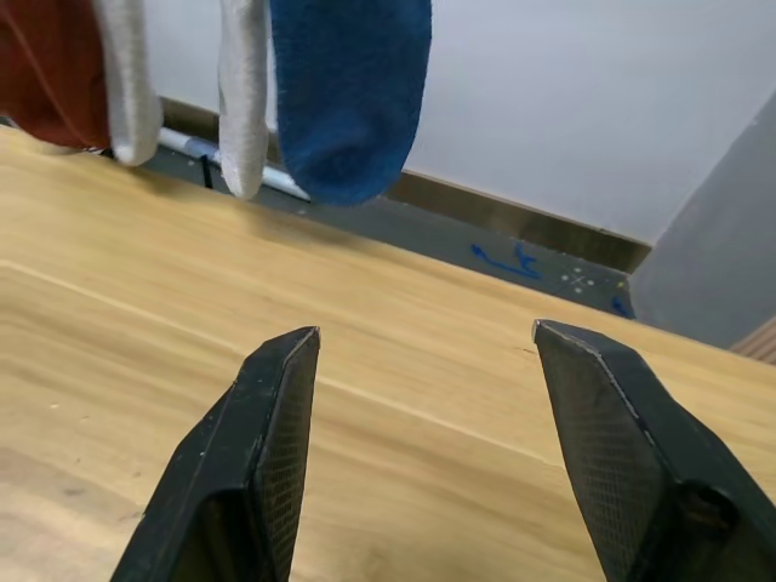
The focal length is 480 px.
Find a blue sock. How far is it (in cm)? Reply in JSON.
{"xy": [352, 57], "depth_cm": 21.7}
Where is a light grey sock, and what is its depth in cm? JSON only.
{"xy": [238, 49], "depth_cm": 23.0}
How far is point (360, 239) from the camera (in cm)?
28.3
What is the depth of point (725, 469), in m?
0.059
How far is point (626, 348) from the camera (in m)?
0.078
